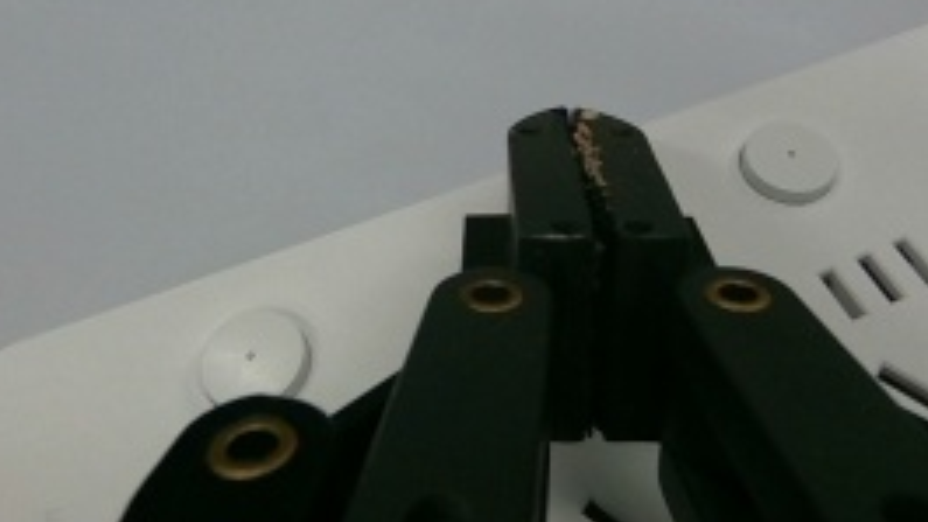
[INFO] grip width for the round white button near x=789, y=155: 0.015 meters.
